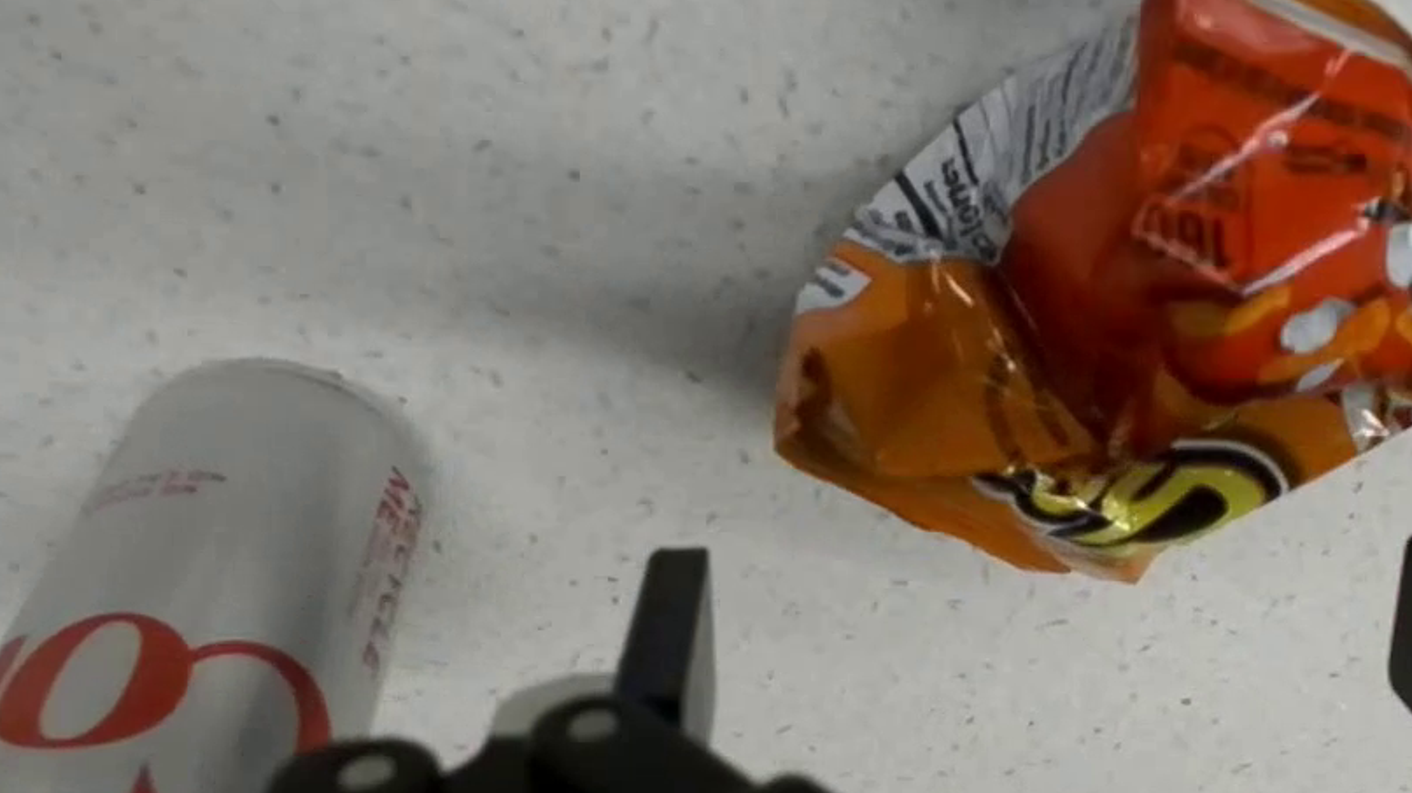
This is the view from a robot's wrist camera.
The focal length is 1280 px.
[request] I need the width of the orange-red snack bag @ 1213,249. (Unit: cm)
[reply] 7.5 centimetres
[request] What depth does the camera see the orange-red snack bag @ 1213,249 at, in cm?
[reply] 15.6 centimetres
